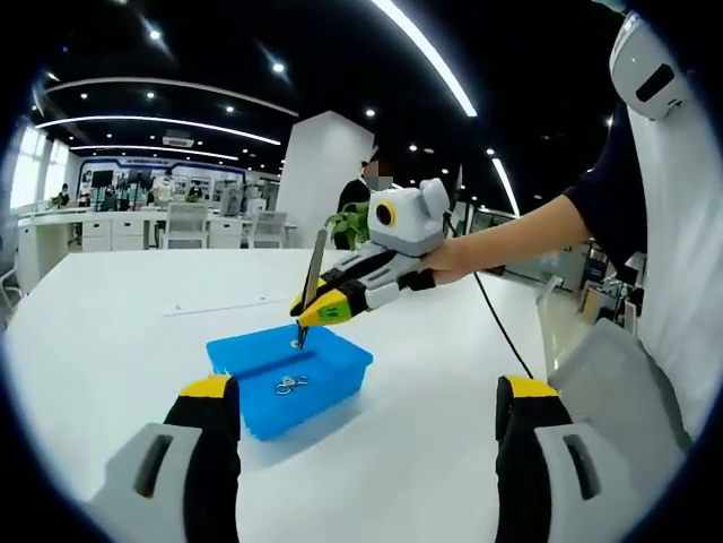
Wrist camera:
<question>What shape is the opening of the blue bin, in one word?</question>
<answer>Rectangular</answer>
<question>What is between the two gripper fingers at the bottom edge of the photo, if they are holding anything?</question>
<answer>Nothing, they are empty</answer>
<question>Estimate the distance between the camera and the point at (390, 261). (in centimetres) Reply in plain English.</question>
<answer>From the viewpoint of this photo, the point at (390, 261) is 25.1 cm away.</answer>
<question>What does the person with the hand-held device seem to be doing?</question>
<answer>Handling small metal items at a blue bin</answer>
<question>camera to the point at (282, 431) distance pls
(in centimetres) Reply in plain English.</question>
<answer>The depth of the point at (282, 431) is 18.7 cm.</answer>
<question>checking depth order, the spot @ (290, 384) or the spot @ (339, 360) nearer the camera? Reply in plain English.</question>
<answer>Looking at the spot @ (290, 384) and the spot @ (339, 360), what sits nearer the lens is the spot @ (290, 384).</answer>
